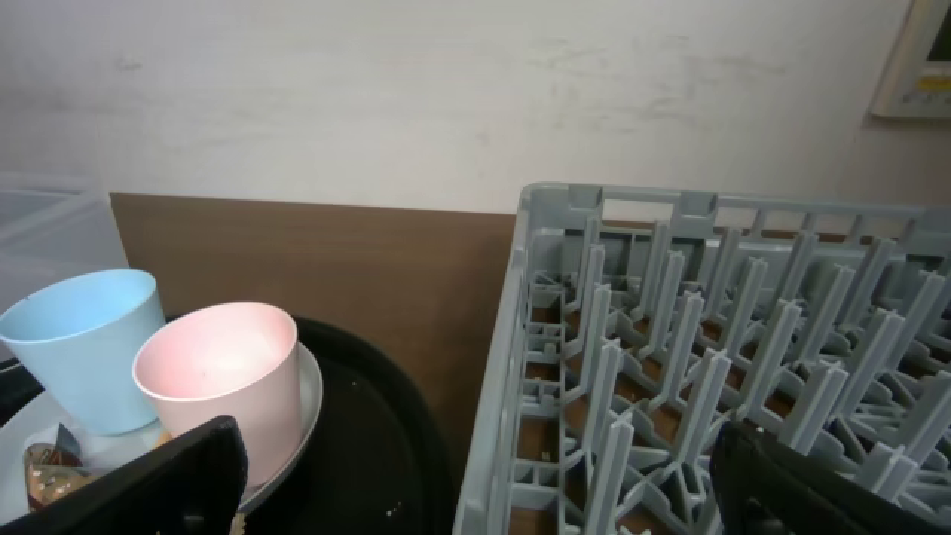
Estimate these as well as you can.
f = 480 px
**Question:** Measuring the pink cup's sideways offset from the gripper along the camera's right-to-left axis, is it positive or negative?
**Answer:** Positive.

**Question:** Of two statements, 'the pink cup is left of the centre' and 'the pink cup is right of the centre', which is true, the first or the second?
**Answer:** The first.

**Question:** Should the camera pan left to bring the plate near (110, 452) to the centre of the shot?
**Answer:** Yes.

